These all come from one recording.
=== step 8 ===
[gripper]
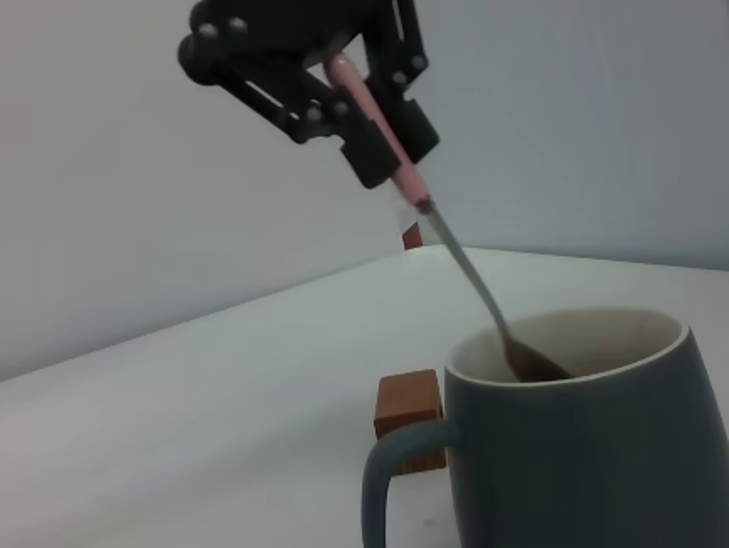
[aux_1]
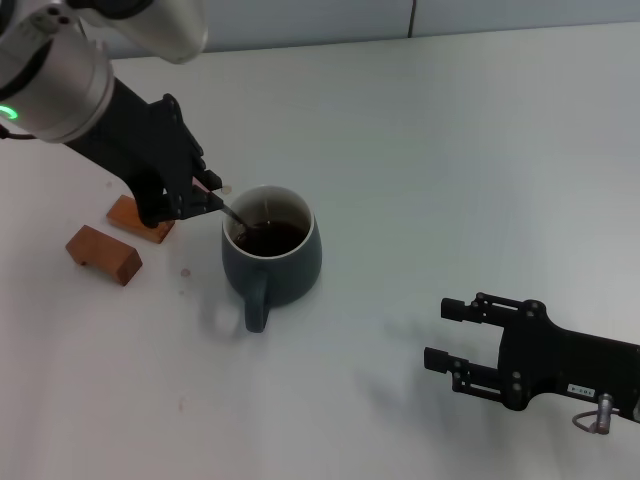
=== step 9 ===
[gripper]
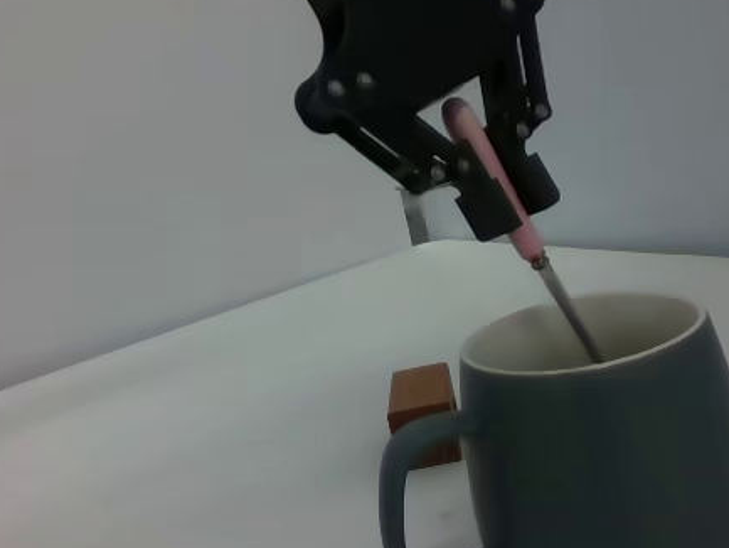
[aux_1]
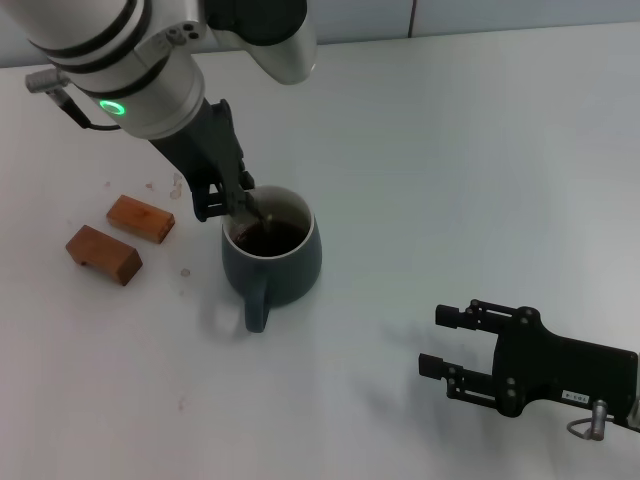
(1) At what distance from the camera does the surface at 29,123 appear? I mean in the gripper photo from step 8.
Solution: 83.0 cm
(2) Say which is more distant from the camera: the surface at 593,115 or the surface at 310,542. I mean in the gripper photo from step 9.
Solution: the surface at 593,115
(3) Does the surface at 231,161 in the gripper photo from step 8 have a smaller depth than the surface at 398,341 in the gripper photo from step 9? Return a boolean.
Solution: false
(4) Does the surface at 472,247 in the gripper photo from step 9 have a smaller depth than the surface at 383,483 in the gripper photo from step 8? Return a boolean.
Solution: false
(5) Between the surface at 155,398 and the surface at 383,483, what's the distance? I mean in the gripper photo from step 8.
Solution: 40.1 cm
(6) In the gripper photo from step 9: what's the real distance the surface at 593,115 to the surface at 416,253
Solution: 26.0 cm
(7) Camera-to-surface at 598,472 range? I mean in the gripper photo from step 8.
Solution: 30.2 cm
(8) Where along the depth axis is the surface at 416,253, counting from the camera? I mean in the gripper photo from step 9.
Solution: 98.4 cm
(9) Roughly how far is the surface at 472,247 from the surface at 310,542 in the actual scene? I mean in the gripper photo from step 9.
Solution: 55.0 cm
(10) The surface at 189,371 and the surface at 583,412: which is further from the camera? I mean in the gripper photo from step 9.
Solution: the surface at 189,371
